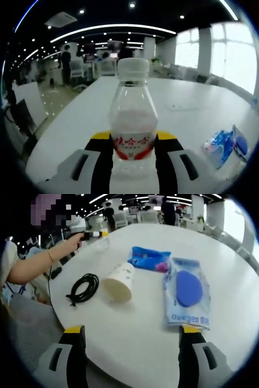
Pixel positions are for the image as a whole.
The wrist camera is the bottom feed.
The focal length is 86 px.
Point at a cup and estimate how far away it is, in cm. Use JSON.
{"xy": [120, 281], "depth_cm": 14.9}
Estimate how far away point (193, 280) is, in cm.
18.0
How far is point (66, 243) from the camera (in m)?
0.20
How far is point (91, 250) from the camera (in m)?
0.47
